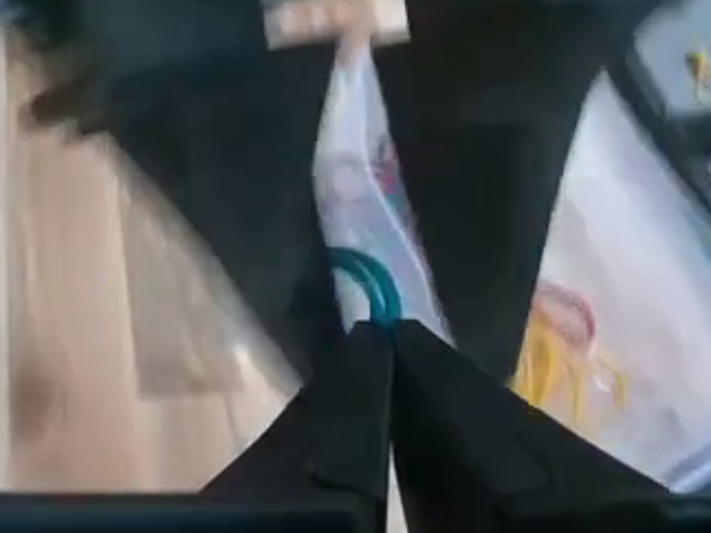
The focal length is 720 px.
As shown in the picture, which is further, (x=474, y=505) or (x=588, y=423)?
(x=588, y=423)

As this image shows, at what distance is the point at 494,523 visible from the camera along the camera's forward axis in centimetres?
6.3

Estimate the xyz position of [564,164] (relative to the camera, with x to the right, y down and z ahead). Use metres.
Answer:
(0.039, -0.019, 0.134)

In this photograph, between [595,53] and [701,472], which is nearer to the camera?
[595,53]

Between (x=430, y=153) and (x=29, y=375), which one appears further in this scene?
(x=29, y=375)

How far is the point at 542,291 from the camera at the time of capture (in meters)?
0.368

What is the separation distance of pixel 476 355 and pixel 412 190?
0.035m

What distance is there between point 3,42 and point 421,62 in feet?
0.789

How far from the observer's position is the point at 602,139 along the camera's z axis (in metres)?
0.472

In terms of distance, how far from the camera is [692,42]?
8.699ft

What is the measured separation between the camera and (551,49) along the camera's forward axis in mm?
127

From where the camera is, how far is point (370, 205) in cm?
33.9

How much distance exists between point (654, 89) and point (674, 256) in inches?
5.34

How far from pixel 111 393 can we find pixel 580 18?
19.9 centimetres

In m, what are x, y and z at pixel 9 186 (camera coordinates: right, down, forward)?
(-0.136, -0.032, 0.274)

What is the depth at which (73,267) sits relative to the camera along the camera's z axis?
26.9 centimetres

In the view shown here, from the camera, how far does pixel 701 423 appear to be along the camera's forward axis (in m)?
0.373
